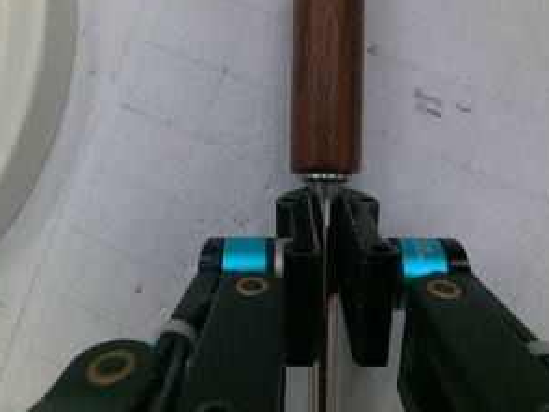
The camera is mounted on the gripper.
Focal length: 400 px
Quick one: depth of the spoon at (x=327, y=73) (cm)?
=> 8.4 centimetres or so.
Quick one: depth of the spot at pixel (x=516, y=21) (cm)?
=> 10.2 centimetres or so.
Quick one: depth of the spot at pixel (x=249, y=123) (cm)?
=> 11.2 centimetres or so.
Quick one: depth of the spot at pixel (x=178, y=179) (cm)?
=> 11.5 centimetres or so.
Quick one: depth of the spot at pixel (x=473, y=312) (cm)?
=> 6.0 centimetres or so.
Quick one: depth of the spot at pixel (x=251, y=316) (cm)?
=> 5.9 centimetres or so.
